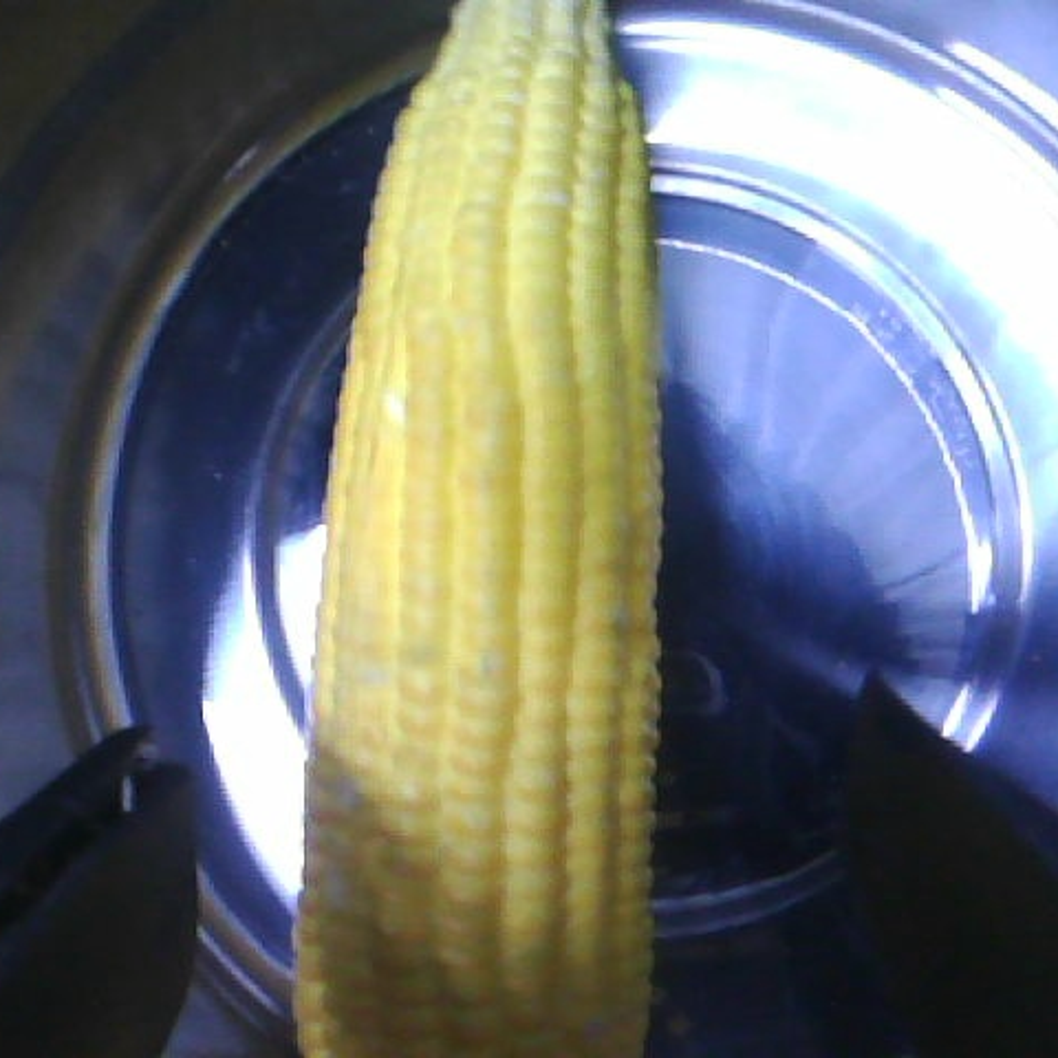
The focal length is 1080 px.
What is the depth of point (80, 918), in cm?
9.1
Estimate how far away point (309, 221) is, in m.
0.17
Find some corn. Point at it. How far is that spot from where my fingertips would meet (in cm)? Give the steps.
Where the fingertips would meet: pixel (516, 801), depth ≈ 11.7 cm
Corn: pixel (479, 924), depth ≈ 11.5 cm
Ahead = object depth - fingertip depth = 11.5 - 11.7 = -0.2 cm
Right of the fingertips ≈ -0.4 cm
Down from the fingertips ≈ 1.2 cm
Straight-line distance = √(ahead² + right² + down²) = √((-0.2)² + (-0.4)² + 1.2²) = 1.3 cm
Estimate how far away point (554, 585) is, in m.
0.12
